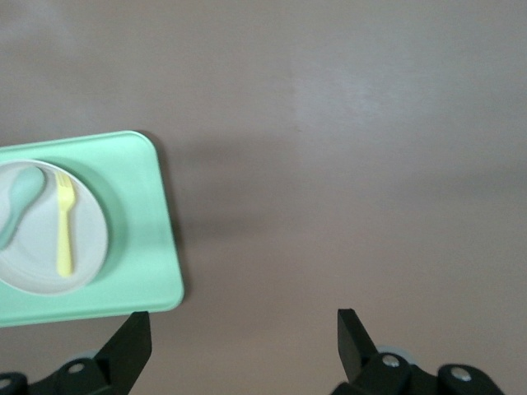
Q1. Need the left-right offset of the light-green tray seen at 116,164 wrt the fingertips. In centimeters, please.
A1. 19.2 cm to the left.

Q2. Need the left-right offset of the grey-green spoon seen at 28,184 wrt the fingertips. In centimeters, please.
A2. 30.4 cm to the left.

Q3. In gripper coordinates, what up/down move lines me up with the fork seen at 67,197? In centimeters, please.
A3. 2.8 cm up.

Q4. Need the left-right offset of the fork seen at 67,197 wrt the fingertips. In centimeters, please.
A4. 26.5 cm to the left.

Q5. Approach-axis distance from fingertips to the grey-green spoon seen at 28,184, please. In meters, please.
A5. 0.268 m.

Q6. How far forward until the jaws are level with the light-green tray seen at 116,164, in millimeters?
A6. 286 mm.

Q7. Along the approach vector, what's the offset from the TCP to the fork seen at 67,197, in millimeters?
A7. 287 mm.

